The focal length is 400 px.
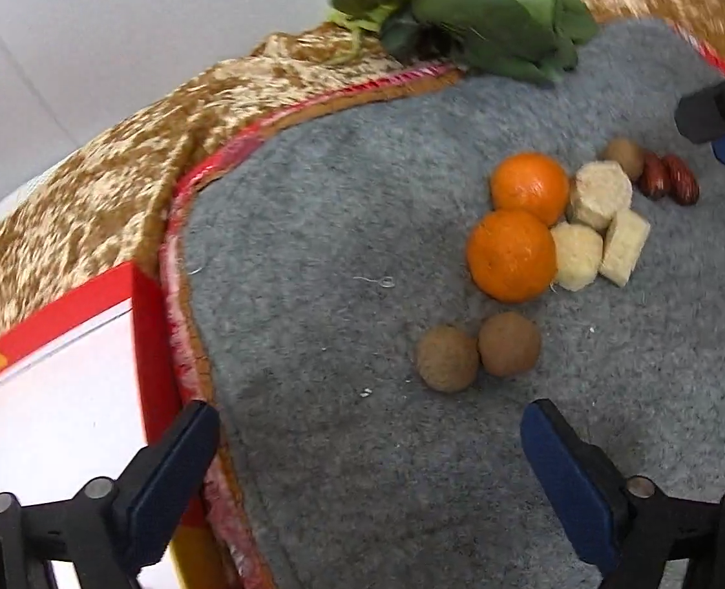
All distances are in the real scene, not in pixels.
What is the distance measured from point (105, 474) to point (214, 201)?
141 mm

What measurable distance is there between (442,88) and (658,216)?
135mm

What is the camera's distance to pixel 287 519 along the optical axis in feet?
0.405

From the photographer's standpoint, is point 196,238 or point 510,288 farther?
point 196,238

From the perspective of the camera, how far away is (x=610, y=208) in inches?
5.67

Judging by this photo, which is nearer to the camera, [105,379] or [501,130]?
[105,379]

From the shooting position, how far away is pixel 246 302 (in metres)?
0.163

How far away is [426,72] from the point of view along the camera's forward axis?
21.4cm

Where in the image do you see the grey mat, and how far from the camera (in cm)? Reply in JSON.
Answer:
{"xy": [389, 483], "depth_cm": 12.7}

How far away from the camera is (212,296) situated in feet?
0.536

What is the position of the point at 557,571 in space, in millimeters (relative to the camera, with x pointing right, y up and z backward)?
(65, -93, -98)

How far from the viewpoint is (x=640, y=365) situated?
12.0cm

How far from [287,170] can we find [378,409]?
0.385 ft

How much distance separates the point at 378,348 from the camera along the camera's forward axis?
15.3cm

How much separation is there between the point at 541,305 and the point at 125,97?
0.342m

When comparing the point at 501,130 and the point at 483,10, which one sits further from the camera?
the point at 501,130

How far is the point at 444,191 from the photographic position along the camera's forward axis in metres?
0.176

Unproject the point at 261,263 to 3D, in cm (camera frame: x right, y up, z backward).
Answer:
(-4.4, 1.3, -16.9)

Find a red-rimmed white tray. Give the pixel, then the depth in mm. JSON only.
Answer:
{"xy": [60, 419], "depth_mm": 156}
